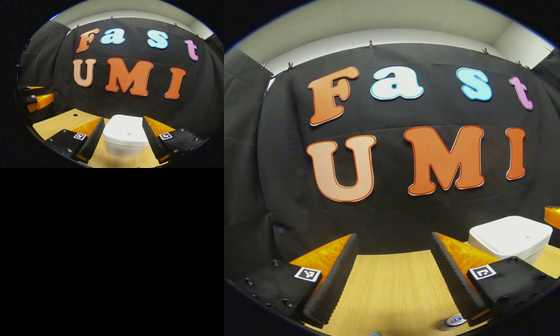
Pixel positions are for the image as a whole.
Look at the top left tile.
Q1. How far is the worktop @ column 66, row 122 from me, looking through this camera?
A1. 20.4 inches.

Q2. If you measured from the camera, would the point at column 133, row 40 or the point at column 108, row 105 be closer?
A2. The point at column 133, row 40.

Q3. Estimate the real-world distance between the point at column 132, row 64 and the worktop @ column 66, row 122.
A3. 32.3 inches.

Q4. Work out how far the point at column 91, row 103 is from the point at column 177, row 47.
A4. 38.9 inches.

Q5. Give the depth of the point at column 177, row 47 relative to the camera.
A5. 13.5 inches.

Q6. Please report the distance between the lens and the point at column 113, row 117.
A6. 13.4 inches.

